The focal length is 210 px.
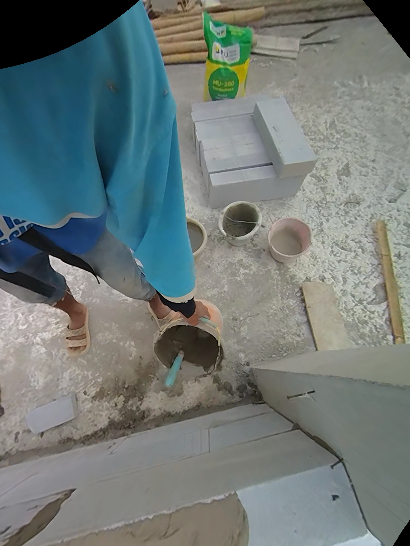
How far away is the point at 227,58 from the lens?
1316mm

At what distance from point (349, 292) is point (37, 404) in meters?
1.669

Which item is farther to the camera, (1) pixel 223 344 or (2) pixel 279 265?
(2) pixel 279 265

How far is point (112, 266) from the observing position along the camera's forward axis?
584 millimetres

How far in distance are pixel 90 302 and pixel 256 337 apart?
3.060ft

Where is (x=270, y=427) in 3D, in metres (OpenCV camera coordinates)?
(0.196, 0.461, 0.616)

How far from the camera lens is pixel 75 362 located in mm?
1032

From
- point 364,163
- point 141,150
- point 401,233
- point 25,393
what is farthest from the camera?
point 364,163

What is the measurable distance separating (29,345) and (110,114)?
1.339 metres

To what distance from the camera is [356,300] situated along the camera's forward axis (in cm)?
115.1

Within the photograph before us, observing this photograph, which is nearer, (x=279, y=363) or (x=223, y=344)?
(x=223, y=344)

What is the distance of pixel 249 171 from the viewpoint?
1.259 metres

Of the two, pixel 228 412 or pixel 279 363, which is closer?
pixel 228 412

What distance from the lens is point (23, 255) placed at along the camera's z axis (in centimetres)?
45.6

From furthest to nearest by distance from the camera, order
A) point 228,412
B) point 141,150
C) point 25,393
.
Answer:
1. point 25,393
2. point 228,412
3. point 141,150

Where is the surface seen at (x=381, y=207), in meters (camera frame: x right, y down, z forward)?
(1.285, -0.482, 1.508)

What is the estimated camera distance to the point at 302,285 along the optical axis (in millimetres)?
1147

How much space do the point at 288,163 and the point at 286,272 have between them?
0.654 meters

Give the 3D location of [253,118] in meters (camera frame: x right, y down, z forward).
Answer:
(0.323, -1.041, 1.388)

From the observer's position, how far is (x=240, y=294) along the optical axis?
45.82 inches

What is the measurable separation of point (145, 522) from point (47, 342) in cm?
102.3

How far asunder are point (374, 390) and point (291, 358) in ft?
2.634

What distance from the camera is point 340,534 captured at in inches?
13.39
